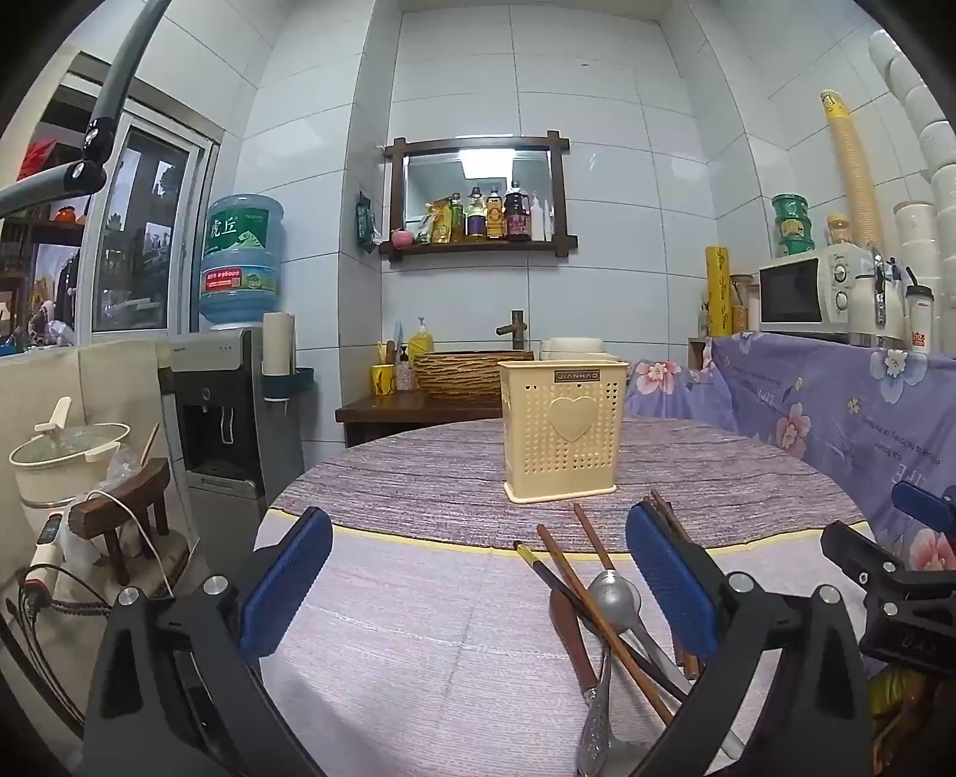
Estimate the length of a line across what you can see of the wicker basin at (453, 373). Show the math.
Real size ≈ 13.6 cm
Edges: (473, 351), (474, 400)
Size in the image = √((474 - 473)² + (400 - 351)²) = 49 px
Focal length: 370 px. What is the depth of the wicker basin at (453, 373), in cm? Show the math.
Distance = focal length · real size / size in the image = 370 · 13.6 / 49 = 102.7 cm
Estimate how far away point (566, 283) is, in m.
1.364
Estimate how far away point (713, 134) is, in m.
1.066
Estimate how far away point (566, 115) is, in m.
1.228
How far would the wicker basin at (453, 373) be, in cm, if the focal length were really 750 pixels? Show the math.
Distance = focal length · real size / size in the image = 750 · 13.6 / 49 = 208.2 cm
